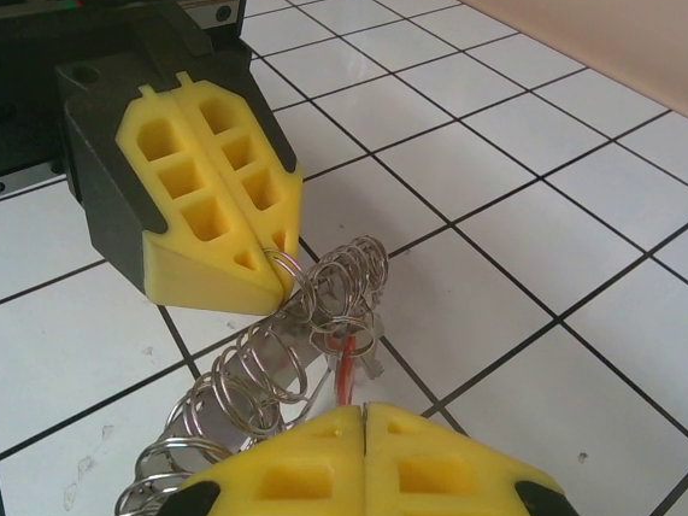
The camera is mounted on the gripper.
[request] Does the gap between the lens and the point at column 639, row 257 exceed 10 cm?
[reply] yes
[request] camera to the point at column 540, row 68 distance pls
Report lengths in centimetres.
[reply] 51.1 cm
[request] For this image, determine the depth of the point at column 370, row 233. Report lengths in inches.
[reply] 13.4 in
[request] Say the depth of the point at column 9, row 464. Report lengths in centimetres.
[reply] 23.1 cm
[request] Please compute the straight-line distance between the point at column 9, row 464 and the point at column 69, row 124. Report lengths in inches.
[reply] 7.8 in
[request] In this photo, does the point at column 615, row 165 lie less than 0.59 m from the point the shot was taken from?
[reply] yes
